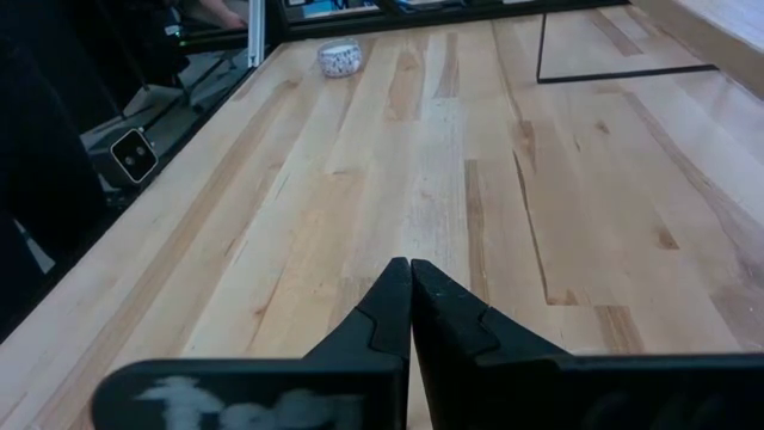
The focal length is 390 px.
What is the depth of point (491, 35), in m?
0.586
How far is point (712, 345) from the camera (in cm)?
19.7
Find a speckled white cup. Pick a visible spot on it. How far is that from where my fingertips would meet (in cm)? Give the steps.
Where the fingertips would meet: at (417, 279), depth ≈ 10.9 cm
Speckled white cup: at (340, 57), depth ≈ 52.9 cm
Forward = object depth - fingertip depth = 52.9 - 10.9 = 42.0 cm
Right of the fingertips ≈ -6.3 cm
Down from the fingertips ≈ -23.1 cm
Straight-line distance = sqrt(forward^2 + right^2 + down^2) = sqrt(42.0^2 + (-6.3)^2 + (-23.1)^2) = 48.3 cm
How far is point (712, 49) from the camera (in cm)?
14.2
